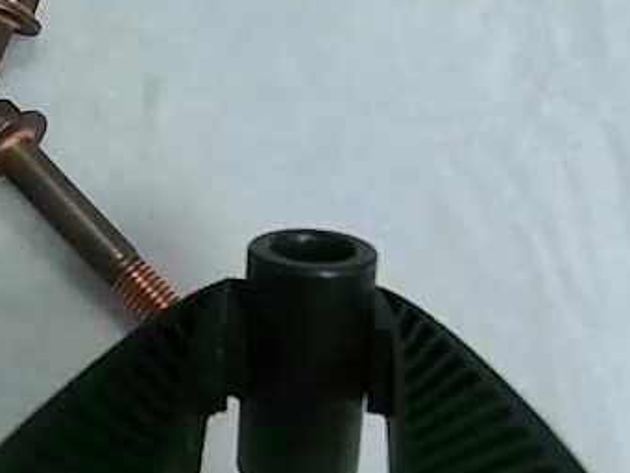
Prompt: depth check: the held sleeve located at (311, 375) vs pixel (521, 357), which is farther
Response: Pixel (521, 357)

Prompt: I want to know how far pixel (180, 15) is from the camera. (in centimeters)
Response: Around 20.1cm

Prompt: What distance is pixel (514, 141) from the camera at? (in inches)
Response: Around 7.6in

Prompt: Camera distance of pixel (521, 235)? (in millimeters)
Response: Around 188mm

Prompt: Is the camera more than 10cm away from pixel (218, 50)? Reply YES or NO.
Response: YES

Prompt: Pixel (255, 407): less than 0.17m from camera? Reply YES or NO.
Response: YES

